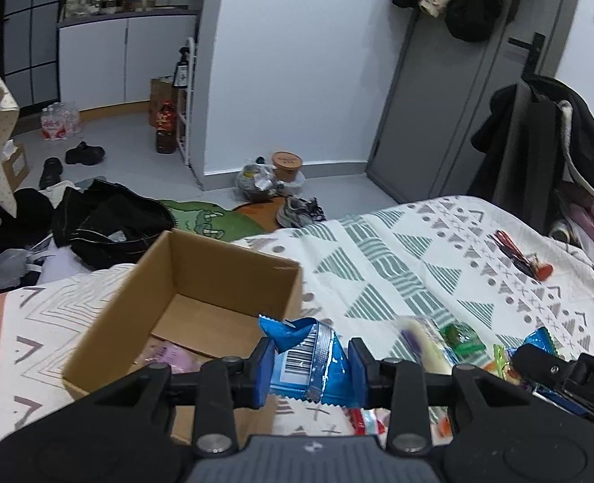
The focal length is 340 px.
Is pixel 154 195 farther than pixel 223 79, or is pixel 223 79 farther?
pixel 154 195

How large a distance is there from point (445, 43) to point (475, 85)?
0.266 m

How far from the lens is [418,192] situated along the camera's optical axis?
1.565 m

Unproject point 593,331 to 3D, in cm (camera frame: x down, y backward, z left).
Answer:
(16.2, -43.4, -57.1)

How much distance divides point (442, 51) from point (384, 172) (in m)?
0.739

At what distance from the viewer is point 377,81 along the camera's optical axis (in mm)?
1505

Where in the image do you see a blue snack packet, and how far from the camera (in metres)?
(312, 361), 0.133 metres

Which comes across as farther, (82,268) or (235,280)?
(82,268)

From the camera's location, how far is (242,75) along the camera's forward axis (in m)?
1.206

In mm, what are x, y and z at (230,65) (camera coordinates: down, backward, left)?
(-690, -1156, 265)

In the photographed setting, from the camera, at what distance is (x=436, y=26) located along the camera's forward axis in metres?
1.219

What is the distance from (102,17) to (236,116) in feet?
4.780

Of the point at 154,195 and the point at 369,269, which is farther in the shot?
the point at 154,195

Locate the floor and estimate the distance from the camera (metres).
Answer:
(131,142), 1.717 metres

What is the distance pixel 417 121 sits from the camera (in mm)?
1477

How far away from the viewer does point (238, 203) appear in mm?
1395

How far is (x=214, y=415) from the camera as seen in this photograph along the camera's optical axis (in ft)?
0.219

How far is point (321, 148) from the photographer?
1.629m

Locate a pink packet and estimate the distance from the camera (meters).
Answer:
(173, 355), 0.301 meters

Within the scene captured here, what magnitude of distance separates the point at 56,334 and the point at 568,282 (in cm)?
89.2

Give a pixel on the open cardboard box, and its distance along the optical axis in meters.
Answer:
(146,299), 0.322 meters

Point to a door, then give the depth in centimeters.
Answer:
[441, 84], 129.9 centimeters
